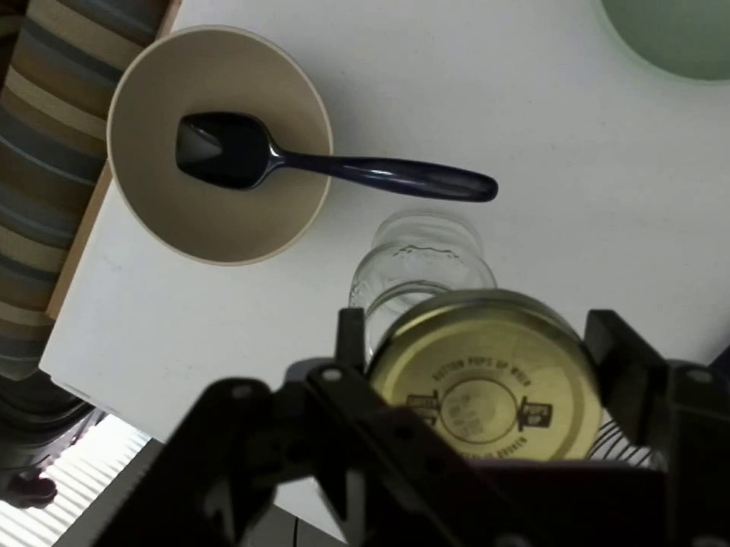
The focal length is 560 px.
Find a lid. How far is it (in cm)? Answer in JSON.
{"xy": [480, 411], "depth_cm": 15.0}
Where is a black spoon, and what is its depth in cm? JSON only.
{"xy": [347, 165], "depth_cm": 31.9}
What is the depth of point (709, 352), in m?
0.42
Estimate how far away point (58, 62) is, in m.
0.47
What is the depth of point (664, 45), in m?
0.34
